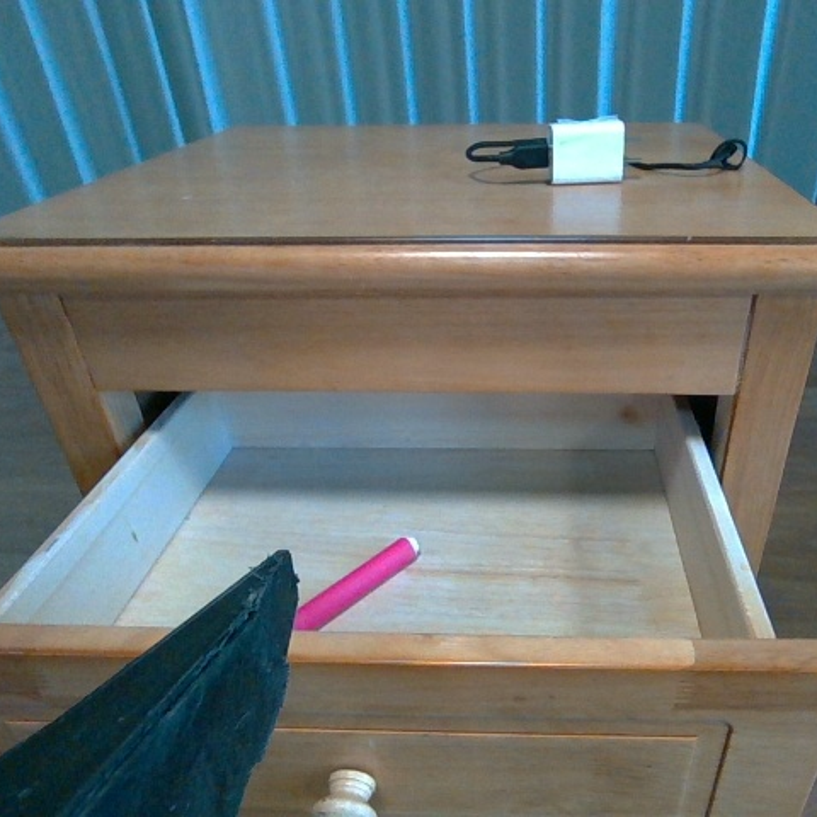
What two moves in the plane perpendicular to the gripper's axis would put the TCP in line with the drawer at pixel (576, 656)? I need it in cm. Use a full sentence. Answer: The alignment correction needed for the drawer at pixel (576, 656) in the tool frame is 1.6 cm right and 11.9 cm down.
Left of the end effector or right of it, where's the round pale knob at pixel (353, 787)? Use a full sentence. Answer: To center on the round pale knob at pixel (353, 787), the arm must translate left.
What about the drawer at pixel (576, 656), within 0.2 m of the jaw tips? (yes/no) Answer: Yes
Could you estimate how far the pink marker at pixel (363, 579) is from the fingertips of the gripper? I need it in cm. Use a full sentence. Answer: The gap between the jaw tips and the pink marker at pixel (363, 579) is about 32.9 cm.
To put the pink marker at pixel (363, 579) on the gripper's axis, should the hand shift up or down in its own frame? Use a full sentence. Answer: In the gripper's frame, the vertical direction toward the pink marker at pixel (363, 579) is down.
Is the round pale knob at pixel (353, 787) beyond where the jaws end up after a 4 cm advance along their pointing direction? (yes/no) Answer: Yes
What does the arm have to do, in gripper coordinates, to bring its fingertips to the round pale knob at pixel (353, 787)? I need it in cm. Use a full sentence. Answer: The hand-frame displacement from the fingertips to the round pale knob at pixel (353, 787) is 6.8 cm left, 18.6 cm down and 7.8 cm forward.
